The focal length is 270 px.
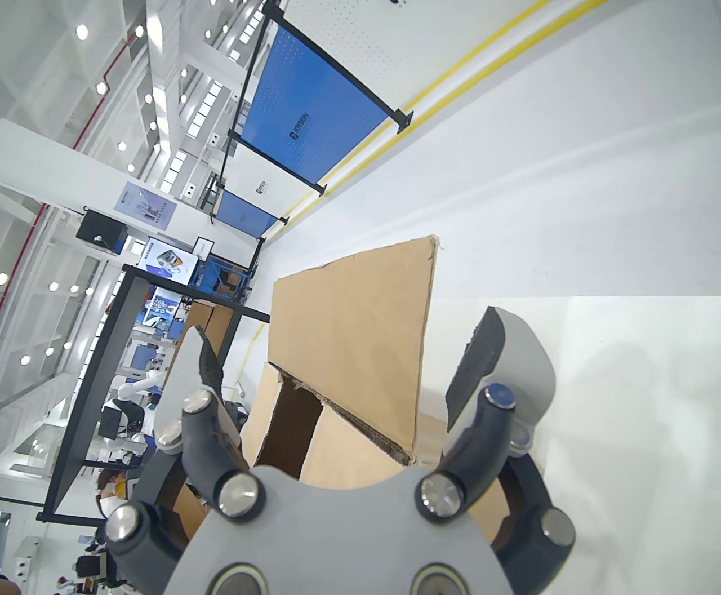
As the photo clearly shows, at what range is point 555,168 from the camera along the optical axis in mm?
903

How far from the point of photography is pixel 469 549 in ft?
0.159

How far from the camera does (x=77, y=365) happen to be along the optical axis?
4.615 metres

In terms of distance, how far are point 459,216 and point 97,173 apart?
3893 millimetres

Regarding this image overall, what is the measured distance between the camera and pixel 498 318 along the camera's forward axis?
0.088m

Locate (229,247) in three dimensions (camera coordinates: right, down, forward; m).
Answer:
(-1.687, -0.785, 3.939)

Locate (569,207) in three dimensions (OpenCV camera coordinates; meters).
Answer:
(0.731, -0.311, 0.824)

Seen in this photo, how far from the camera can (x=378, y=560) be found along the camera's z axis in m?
0.051

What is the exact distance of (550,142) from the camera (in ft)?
3.103

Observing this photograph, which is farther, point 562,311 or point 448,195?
point 448,195

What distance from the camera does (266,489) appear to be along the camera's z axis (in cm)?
6.1

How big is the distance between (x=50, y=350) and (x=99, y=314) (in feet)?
3.158

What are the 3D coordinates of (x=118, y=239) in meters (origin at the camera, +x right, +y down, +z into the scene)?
(-2.757, -0.777, 3.241)

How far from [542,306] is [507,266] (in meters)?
0.813

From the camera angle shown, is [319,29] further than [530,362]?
Yes

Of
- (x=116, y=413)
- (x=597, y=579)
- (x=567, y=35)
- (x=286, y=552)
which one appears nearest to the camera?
(x=286, y=552)

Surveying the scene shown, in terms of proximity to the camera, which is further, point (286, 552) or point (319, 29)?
point (319, 29)

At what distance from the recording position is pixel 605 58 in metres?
0.836

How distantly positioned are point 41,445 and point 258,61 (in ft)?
19.717

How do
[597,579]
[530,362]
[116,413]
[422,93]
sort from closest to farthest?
[530,362]
[597,579]
[422,93]
[116,413]

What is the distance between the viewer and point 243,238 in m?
4.045

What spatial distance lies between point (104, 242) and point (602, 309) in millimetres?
4354

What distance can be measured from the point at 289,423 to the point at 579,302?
31.2 centimetres
